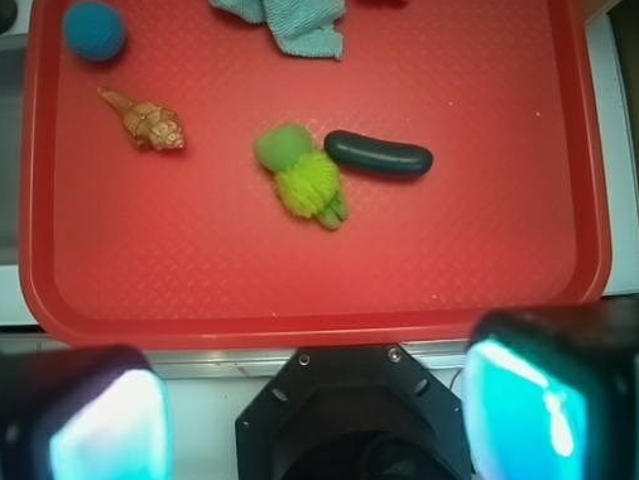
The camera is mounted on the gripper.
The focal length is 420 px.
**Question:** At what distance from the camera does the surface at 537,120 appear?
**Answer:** 309 mm

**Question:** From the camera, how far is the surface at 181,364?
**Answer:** 291 mm

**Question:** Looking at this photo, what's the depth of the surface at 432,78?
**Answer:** 307 mm

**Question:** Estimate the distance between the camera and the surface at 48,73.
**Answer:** 292 mm

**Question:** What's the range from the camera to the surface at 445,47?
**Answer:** 308 mm

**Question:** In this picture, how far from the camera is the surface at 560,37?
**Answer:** 307 mm

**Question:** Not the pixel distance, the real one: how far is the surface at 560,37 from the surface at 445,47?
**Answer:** 93 mm

